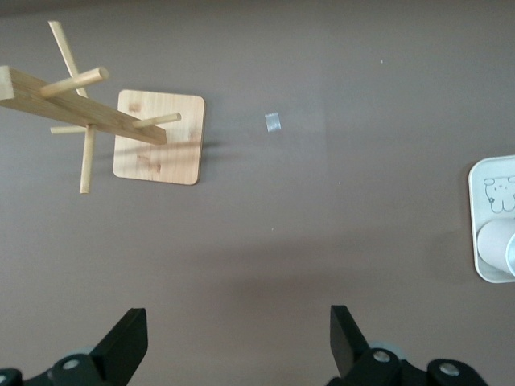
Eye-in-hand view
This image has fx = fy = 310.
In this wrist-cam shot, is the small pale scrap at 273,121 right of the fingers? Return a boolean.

True

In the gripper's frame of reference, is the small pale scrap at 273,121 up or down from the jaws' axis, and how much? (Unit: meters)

0.162 meters up.

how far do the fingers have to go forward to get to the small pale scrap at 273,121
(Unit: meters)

0.410 meters.

